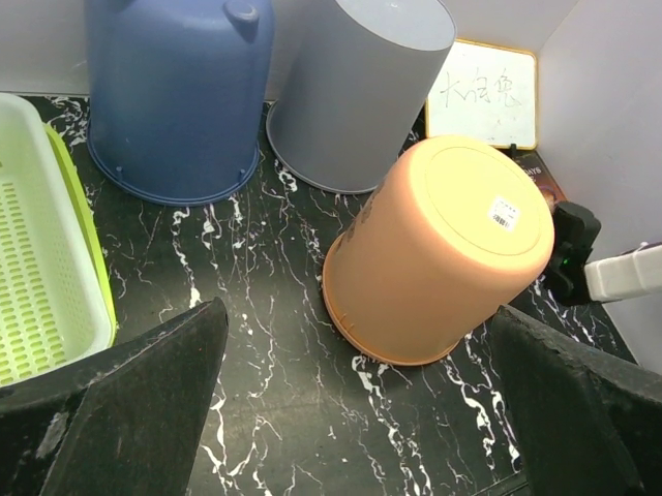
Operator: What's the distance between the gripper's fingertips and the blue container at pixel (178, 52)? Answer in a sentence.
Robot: From the fingertips, the distance to the blue container comes to 423 millimetres.
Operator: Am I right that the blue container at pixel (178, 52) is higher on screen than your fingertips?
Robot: Yes.
